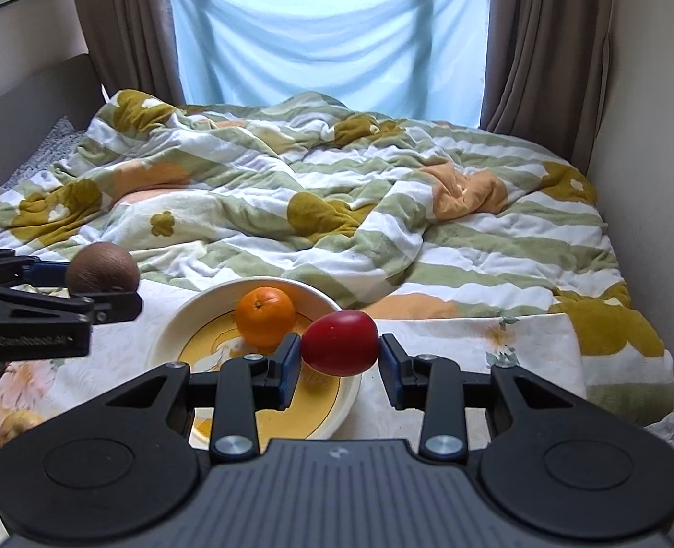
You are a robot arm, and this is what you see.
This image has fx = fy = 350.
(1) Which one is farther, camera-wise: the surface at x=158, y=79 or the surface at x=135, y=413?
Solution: the surface at x=158, y=79
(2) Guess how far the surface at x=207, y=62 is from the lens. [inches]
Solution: 51.2 in
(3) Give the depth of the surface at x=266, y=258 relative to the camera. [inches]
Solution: 27.2 in
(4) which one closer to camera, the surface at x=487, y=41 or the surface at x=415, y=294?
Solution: the surface at x=415, y=294
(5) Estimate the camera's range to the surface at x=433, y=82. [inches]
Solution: 48.0 in
